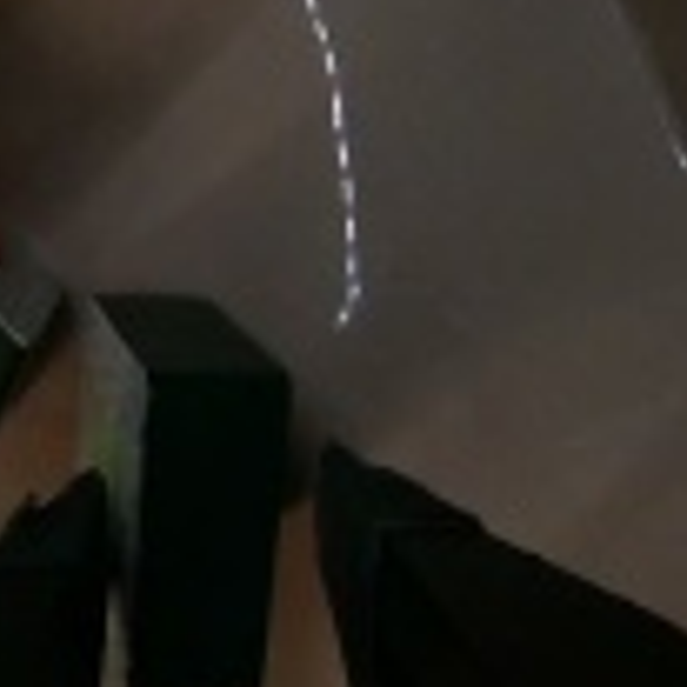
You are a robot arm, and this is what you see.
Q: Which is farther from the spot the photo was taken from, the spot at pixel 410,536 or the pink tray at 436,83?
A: That would be the pink tray at 436,83.
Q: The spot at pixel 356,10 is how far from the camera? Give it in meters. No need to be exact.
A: Roughly 0.17m from the viewpoint.
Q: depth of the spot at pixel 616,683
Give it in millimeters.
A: 88mm, roughly.
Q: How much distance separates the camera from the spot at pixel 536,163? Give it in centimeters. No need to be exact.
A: Roughly 17cm.
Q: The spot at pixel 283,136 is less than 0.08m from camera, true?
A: No
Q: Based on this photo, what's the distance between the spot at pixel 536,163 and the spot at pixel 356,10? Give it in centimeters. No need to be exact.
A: Around 3cm.
